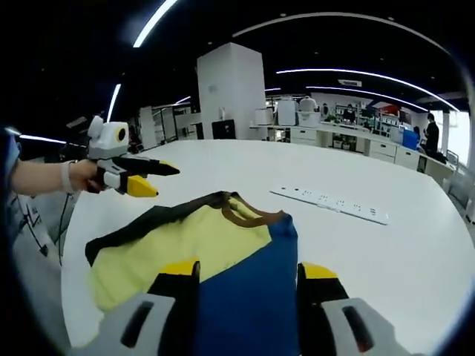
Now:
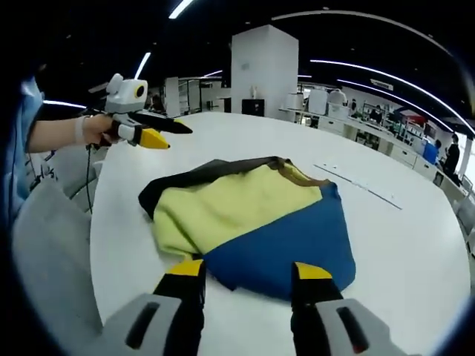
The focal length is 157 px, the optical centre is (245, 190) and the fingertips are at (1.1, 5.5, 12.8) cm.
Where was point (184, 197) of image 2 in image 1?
[109, 262]
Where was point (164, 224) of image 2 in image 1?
[98, 290]
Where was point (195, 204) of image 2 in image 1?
[119, 269]
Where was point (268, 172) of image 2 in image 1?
[209, 213]
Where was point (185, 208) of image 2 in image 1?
[109, 276]
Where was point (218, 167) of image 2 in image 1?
[154, 217]
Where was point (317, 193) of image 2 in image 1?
[265, 234]
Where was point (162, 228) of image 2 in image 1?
[98, 293]
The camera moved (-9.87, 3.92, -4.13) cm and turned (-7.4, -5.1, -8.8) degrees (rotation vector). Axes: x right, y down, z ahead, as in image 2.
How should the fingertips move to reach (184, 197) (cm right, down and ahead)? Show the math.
Same point in image 1: (109, 262)
Lens distortion: too large to triangulate
Depth by eye ≈ 21.4 cm
Right of the camera ≈ -8.9 cm
Down from the camera ≈ 1.1 cm
Offset = (right, down, depth) − fingertips = (-8.9, 1.1, 21.4) − (1.1, 5.5, 12.8) = (-10.0, -4.4, 8.6) cm
Between the fingers? no
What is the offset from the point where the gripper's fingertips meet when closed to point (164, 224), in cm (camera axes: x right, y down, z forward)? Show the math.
Same point in image 1: (98, 290)
Lens distortion: too large to triangulate
Depth by eye ≈ 17.0 cm
Right of the camera ≈ -10.0 cm
Down from the camera ≈ 4.2 cm
Offset = (right, down, depth) − fingertips = (-10.0, 4.2, 17.0) − (1.1, 5.5, 12.8) = (-11.1, -1.3, 4.2) cm
Between the fingers? no
